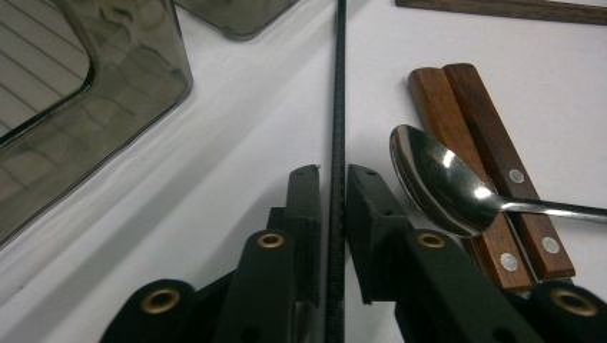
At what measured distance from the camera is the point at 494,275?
0.101m

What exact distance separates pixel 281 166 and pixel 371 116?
0.048 meters

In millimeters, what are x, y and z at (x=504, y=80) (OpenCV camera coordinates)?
(105, -47, 161)

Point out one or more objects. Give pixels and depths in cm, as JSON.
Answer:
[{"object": "metal spoon", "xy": [435, 177], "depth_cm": 9.2}, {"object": "thin black chopstick", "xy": [338, 86], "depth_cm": 14.2}]

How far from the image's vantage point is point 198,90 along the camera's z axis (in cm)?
13.5

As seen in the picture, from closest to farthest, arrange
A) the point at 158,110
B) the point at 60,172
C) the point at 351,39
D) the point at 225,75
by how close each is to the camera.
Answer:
the point at 60,172 < the point at 158,110 < the point at 225,75 < the point at 351,39

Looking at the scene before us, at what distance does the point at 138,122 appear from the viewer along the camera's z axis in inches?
4.52

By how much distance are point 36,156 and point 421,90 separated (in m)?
0.140

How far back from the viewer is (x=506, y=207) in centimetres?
11.1

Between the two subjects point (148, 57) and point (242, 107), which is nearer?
point (148, 57)

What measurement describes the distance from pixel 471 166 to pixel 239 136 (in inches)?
3.62

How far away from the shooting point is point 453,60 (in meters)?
0.163

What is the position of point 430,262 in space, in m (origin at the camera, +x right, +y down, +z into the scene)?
(0.025, 0.018, 0.061)

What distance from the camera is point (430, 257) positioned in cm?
6.3

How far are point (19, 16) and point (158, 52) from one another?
0.303ft

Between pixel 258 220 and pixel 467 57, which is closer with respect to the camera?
pixel 258 220

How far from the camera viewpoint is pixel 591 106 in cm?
15.9

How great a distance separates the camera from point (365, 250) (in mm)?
77
